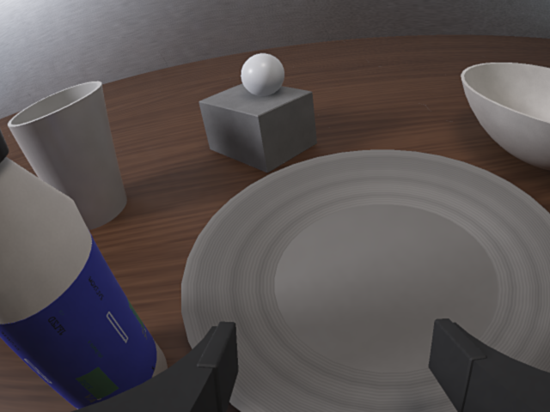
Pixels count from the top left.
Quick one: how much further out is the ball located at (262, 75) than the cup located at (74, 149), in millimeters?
Estimated 56 millimetres.
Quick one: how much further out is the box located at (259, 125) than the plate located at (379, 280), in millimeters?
Estimated 96 millimetres.
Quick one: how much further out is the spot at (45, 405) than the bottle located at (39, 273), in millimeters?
Estimated 58 millimetres.
